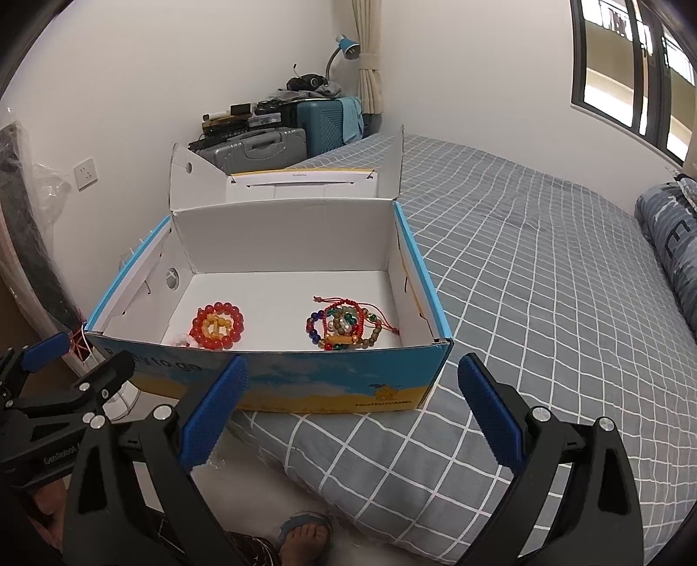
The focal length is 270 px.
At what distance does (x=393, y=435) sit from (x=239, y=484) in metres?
0.674

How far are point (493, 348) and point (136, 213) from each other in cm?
115.0

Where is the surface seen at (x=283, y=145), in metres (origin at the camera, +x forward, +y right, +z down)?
(0.914, -0.280, -0.534)

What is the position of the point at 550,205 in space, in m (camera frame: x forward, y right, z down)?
(0.759, 0.709, -0.286)

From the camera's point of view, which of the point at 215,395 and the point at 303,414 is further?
the point at 303,414

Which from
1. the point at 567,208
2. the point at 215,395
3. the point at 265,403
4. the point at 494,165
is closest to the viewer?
the point at 215,395

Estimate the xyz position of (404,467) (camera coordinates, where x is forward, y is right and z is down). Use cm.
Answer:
(19.8, 4.4, 16.5)

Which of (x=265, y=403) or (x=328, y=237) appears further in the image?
(x=328, y=237)

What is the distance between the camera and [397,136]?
35.2cm

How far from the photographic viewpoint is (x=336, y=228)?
363 millimetres

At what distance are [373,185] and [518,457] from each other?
1.863 ft

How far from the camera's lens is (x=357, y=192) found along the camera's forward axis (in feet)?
1.825

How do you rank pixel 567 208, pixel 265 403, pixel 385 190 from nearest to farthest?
pixel 265 403, pixel 385 190, pixel 567 208

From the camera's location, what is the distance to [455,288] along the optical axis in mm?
389

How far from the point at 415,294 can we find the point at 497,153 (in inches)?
46.07

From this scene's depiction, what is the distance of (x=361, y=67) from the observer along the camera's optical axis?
3.309ft

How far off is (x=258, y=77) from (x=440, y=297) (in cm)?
120.3

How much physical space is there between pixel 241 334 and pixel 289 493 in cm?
58.2

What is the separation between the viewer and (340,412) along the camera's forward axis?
0.238 metres

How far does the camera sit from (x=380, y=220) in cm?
35.5

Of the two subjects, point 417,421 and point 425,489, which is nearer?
point 425,489

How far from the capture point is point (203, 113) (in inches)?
30.86

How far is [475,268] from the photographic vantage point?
43.9cm
